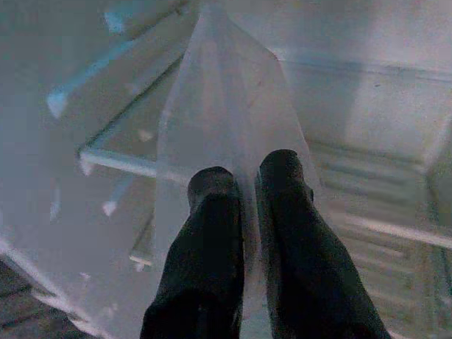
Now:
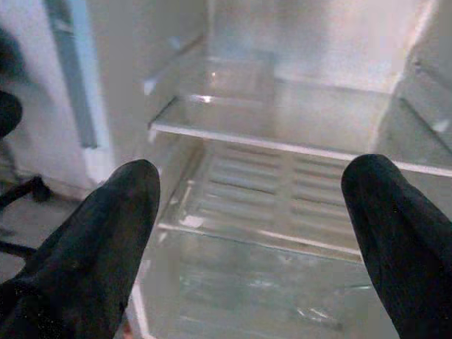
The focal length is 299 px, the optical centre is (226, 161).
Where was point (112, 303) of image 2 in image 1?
on the gripper
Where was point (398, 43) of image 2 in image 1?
out of view
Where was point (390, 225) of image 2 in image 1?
on the gripper
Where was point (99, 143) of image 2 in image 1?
out of view
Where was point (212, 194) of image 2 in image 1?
hidden
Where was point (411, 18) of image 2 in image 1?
out of view
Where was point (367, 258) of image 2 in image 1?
on the gripper
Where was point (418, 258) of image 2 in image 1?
on the gripper
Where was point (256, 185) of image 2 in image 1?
hidden
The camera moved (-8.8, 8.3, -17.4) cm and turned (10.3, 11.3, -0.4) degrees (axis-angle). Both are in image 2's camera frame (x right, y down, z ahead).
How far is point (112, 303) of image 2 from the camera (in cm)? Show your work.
Match in image 1: it moves with the camera, so can't triangulate
Estimated depth ≈ 6.7 cm
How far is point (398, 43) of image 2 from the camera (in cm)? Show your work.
Match in image 1: out of view, so can't triangulate
Estimated depth ≈ 47.7 cm
